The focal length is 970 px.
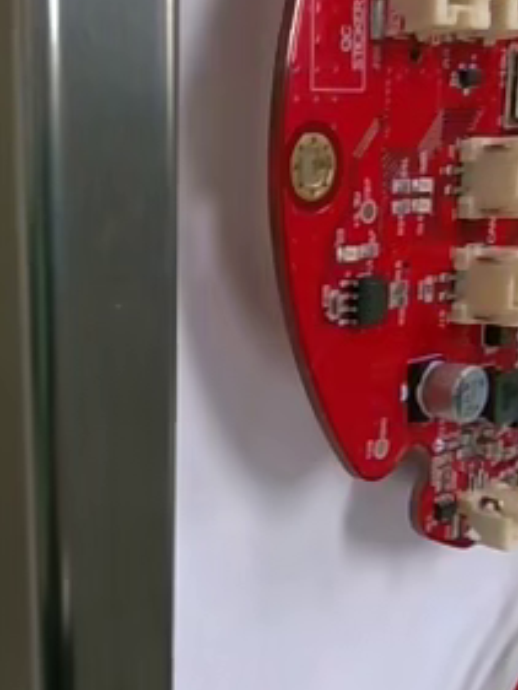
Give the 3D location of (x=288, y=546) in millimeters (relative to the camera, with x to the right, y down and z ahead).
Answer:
(4, 28, 134)

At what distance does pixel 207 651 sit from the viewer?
5.02 inches

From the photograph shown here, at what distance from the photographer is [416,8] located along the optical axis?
0.12 metres

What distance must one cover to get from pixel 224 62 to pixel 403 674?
9.6 centimetres

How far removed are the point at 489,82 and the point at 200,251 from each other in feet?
0.14

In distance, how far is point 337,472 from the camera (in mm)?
138

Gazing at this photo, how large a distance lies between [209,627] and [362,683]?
0.03 metres

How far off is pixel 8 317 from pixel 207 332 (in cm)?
2.7

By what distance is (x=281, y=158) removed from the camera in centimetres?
11.2

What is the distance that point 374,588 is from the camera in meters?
0.15

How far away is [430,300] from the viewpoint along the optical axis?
0.13 metres

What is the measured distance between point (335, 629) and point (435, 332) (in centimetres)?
4.6

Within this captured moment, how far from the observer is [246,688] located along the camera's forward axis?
0.13 m

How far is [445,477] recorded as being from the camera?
0.447 ft

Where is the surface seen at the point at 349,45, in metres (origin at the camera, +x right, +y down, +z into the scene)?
(0.010, -0.033, 0.116)

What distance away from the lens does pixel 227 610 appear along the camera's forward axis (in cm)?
12.9

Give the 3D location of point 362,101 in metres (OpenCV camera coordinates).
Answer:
(0.011, -0.027, 0.118)

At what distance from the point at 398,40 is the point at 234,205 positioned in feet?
0.08
